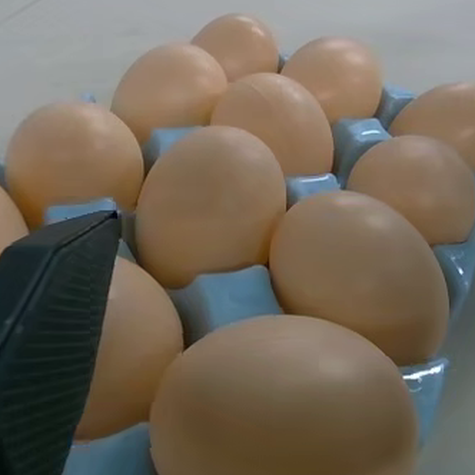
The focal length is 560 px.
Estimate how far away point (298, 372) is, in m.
0.10
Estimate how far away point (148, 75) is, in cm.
21.2
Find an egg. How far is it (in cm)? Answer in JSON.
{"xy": [285, 429], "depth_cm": 9.6}
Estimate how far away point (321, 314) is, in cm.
13.9
